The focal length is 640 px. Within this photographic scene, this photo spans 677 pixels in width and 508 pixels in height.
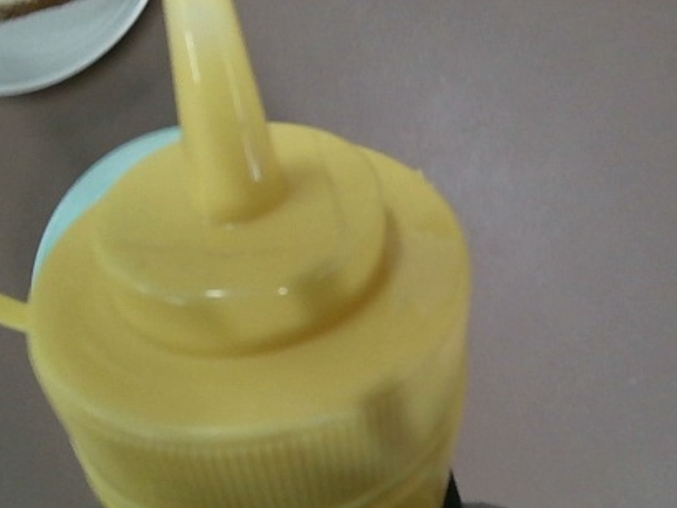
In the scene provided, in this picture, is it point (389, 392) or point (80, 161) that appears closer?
point (389, 392)

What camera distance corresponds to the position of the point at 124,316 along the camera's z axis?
0.07 meters

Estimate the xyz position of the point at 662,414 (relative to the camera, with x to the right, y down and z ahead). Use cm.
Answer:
(19.1, 9.5, 37.0)

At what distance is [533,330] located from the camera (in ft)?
1.21

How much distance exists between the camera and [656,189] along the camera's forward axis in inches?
13.97

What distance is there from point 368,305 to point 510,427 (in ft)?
1.08

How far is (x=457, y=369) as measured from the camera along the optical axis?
30.9 centimetres

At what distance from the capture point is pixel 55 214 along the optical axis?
1.152 ft

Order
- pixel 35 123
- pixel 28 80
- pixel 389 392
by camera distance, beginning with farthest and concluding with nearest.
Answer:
pixel 35 123 > pixel 28 80 > pixel 389 392

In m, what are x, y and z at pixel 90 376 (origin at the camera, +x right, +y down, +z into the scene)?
(-0.027, 0.013, 0.072)

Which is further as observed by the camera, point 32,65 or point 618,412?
point 618,412

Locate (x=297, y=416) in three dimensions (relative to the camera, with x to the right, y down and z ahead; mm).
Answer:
(-4, 17, 68)

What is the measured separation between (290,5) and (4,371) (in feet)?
0.89

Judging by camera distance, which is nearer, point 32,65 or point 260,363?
point 260,363

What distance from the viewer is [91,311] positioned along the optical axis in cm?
7.7

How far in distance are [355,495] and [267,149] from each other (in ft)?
0.14

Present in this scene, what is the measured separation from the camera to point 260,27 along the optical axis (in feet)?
1.17

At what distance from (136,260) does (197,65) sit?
0.076 ft

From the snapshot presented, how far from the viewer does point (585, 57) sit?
34.9 cm

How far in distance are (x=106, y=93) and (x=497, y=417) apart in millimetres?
292

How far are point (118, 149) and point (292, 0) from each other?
125 mm

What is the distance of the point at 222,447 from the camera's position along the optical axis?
0.07m

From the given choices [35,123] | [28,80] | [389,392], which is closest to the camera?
[389,392]
